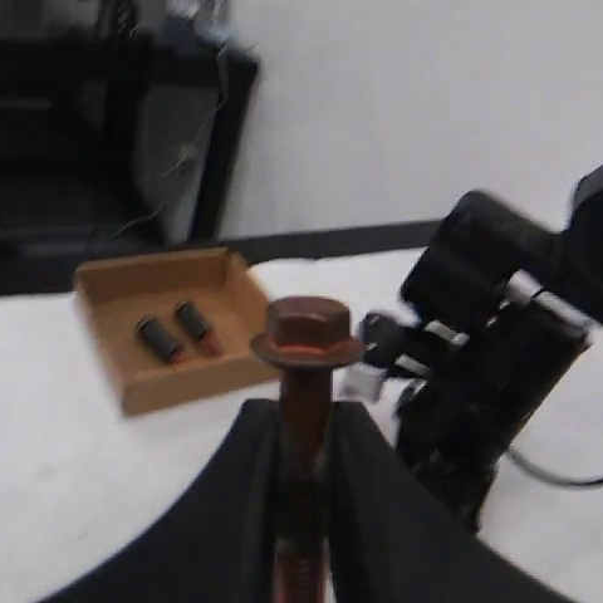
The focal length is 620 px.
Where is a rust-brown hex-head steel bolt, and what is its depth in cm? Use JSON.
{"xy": [307, 342], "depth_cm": 10.7}
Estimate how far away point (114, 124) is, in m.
2.18
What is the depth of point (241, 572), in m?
0.07
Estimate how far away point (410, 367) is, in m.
0.38
